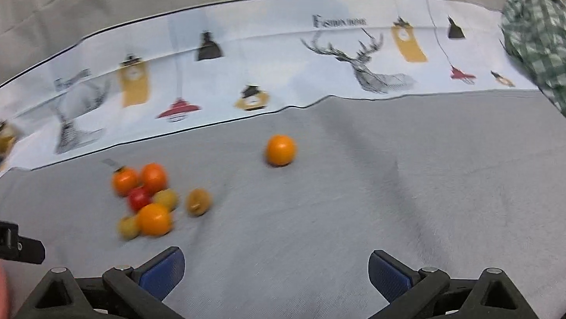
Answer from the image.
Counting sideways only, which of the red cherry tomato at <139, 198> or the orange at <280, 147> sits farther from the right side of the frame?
the red cherry tomato
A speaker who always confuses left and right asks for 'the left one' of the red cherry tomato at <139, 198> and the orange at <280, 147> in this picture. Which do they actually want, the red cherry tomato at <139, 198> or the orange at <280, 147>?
the orange
